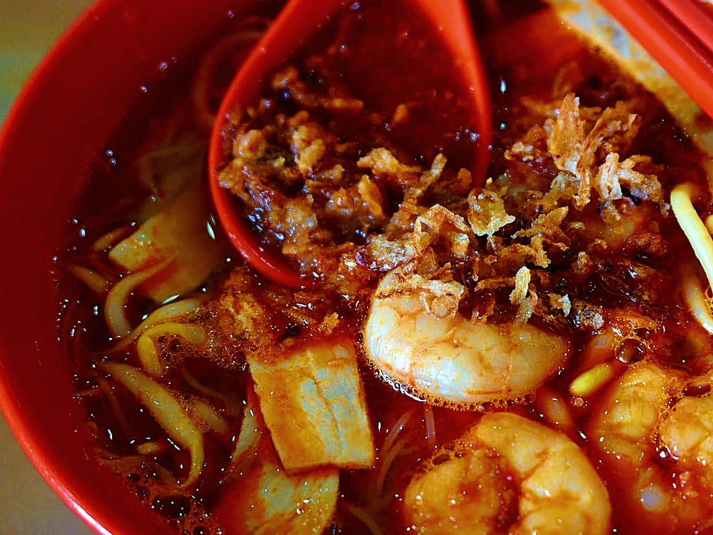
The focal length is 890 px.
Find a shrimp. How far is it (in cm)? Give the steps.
Location: (508, 513)
Edges: (402, 511), (609, 517)
Span in the image = √((609 − 402)² + (517 − 511)²) = 207 px
Physical span ≈ 3.9 cm
Depth = focal length × physical span / span in the image = 890 × 3.9 / 207 = 16.8 cm
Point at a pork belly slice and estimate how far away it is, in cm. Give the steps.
Location: (315, 405)
Edges: (288, 350), (346, 468)
Span in the image = √((346 − 288)² + (468 − 350)²) = 131 px
Physical span ≈ 2.7 cm
Depth = focal length × physical span / span in the image = 890 × 2.7 / 131 = 18.3 cm
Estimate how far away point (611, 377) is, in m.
0.19
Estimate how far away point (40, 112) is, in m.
0.18
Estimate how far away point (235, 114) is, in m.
0.20
